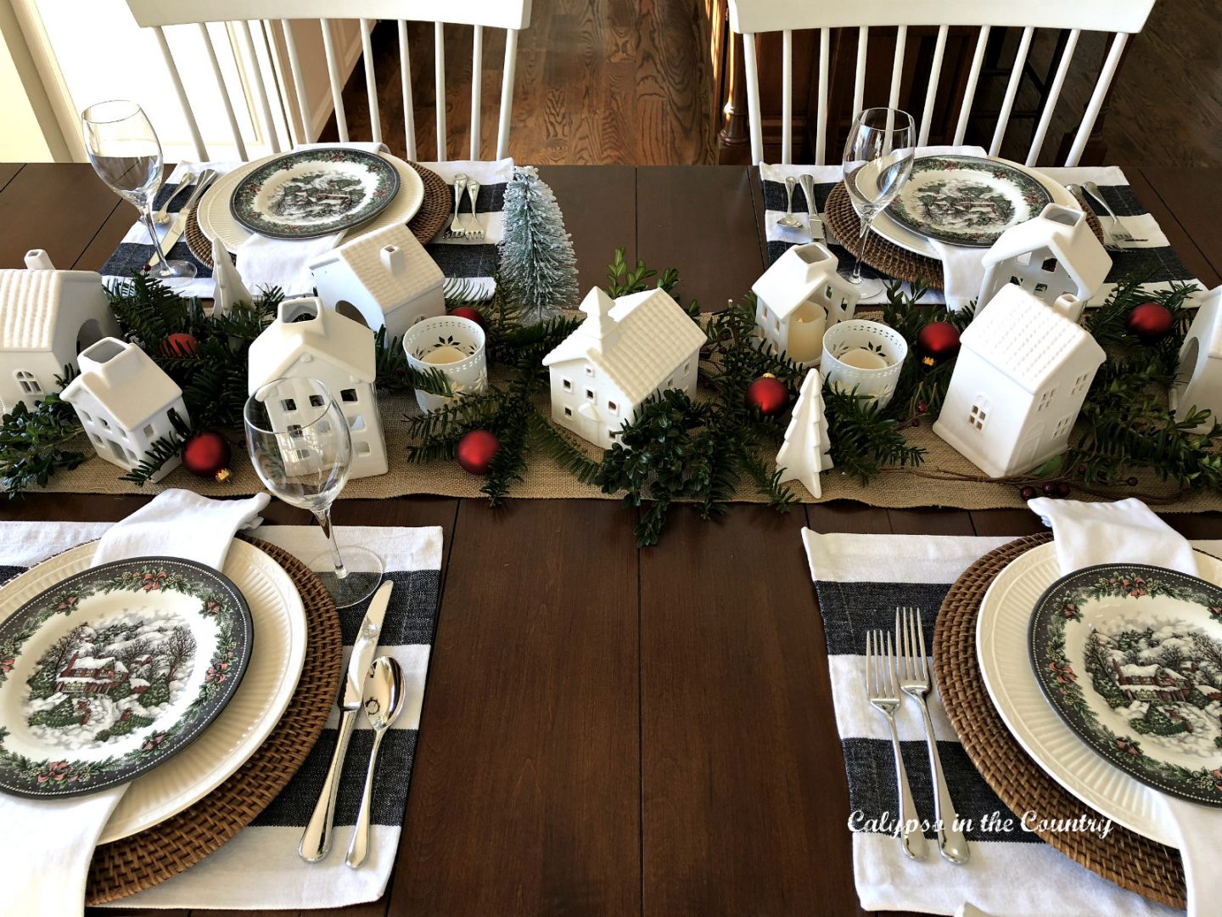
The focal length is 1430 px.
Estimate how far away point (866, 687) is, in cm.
116.1
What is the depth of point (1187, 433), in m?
1.352
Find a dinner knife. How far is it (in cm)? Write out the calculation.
Position in the image: (349, 719)
Edges: (310, 861), (388, 580)
Size in pixels = √((388 − 310)² + (861 − 580)²) = 292 px
Real size ≈ 23.2 cm
Depth = focal length × real size / size in pixels = 1430 × 23.2 / 292 = 113.6 cm
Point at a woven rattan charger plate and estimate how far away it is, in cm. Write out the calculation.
Position in the image: (1014, 762)
Edges: (944, 600), (1172, 905)
Size in pixels = √((1172 − 944)² + (905 − 600)²) = 381 px
Real size ≈ 29.0 cm
Depth = focal length × real size / size in pixels = 1430 × 29.0 / 381 = 108.8 cm
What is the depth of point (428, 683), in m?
1.172
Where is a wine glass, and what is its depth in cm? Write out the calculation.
Position in the image: (311, 469)
Edges: (277, 379), (360, 599)
Size in pixels = √((360 − 277)² + (599 − 379)²) = 235 px
Real size ≈ 19.3 cm
Depth = focal length × real size / size in pixels = 1430 × 19.3 / 235 = 117.4 cm
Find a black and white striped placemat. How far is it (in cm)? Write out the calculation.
Position in the image: (1105, 177)
Edges: (764, 203), (1163, 236)
Size in pixels = √((1163 − 764)² + (236 − 203)²) = 400 px
Real size ≈ 47.2 cm
Depth = focal length × real size / size in pixels = 1430 × 47.2 / 400 = 168.7 cm
